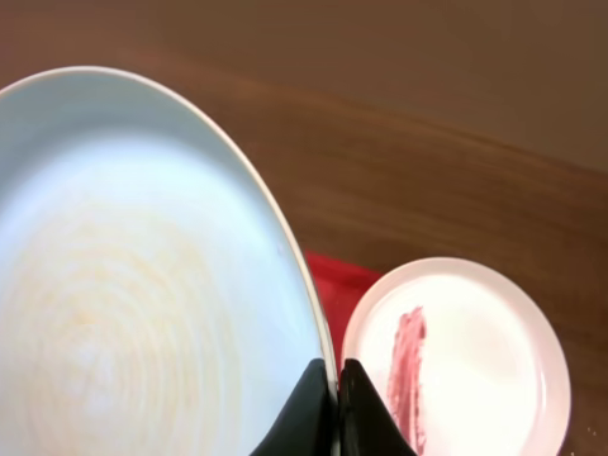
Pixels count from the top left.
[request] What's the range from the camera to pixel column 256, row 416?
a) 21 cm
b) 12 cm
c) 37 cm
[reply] b
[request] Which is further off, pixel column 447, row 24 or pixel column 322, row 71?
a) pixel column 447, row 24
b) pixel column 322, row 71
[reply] b
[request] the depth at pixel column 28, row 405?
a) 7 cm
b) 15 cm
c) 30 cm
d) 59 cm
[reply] b
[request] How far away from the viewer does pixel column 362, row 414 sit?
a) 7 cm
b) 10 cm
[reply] a
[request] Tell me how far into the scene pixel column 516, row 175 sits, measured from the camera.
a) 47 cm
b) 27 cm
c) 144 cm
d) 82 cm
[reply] a
